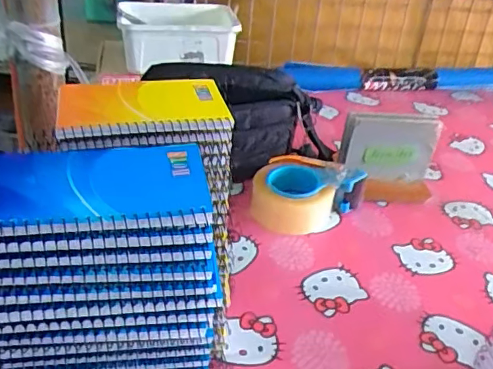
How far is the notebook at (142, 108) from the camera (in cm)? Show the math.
Opposite edges: (56, 114), (224, 100)
Physical size ≈ 13.9 cm
Apparent size = sqrt((224 - 56)^2 + (114 - 100)^2) = 169 px
Focal length ≈ 520 px
Distance from the camera = focal length * physical size / apparent size = 520 * 13.9 / 169 = 42.8 cm
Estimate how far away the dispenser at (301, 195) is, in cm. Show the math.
Opposite edges: (251, 186), (363, 186)
Physical size ≈ 16.8 cm
Apparent size = 363 - 251 = 112 px
Distance from the camera = focal length * physical size / apparent size = 520 * 16.8 / 112 = 78.0 cm
